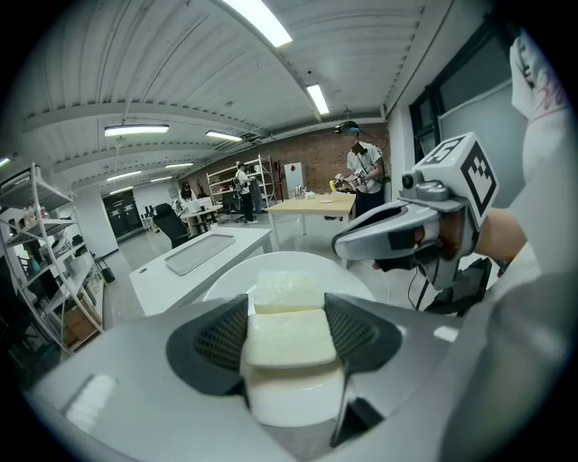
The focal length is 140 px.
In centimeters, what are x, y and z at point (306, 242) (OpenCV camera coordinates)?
(28.1, 19.3, 215.5)

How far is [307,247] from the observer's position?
1.981 meters

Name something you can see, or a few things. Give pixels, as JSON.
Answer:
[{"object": "plate", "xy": [353, 279]}]

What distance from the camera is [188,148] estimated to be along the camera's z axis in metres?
3.227

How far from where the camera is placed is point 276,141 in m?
3.905

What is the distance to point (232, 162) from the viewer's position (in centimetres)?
477.3

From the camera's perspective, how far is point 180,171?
5.113m

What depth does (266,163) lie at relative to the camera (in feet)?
14.092

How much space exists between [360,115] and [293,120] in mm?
1803

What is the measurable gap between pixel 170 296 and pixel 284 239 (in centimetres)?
202.2

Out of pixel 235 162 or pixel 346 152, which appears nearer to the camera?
pixel 346 152

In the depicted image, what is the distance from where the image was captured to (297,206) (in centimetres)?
147.5

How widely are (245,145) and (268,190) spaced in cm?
181.4

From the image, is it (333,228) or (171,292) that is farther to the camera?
(333,228)

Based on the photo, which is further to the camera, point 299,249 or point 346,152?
point 346,152

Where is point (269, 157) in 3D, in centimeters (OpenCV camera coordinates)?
(-63.8, -239.8, 413.9)

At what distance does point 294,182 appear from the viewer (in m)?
3.633

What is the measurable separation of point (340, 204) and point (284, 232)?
59.70 inches
